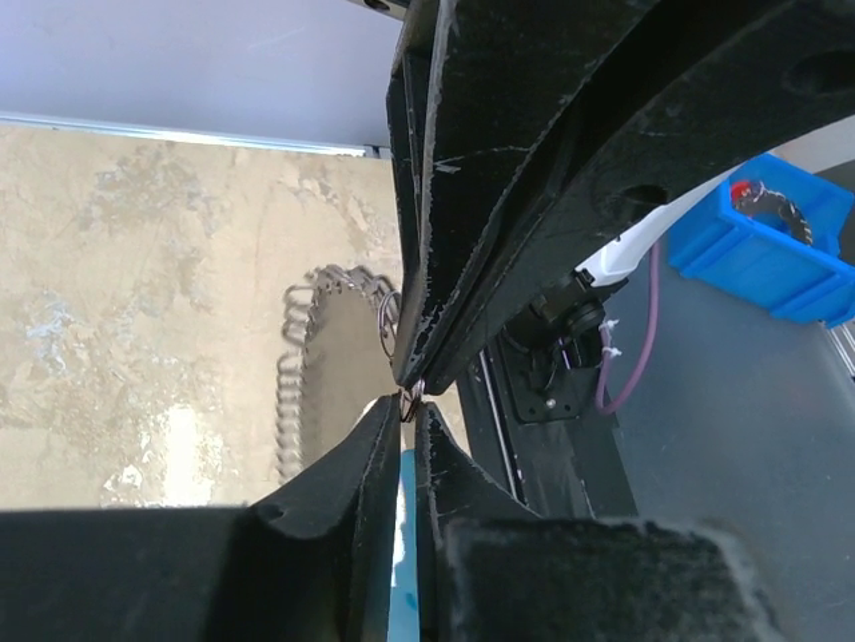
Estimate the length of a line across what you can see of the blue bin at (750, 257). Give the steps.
Real size: about 18.0 cm
Opposite edges: (750, 299), (807, 172)
Size in the image = sqrt((807 - 750)^2 + (299 - 172)^2) = 139 px
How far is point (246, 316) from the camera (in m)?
0.475
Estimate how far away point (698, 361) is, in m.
0.608
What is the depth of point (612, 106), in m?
0.069
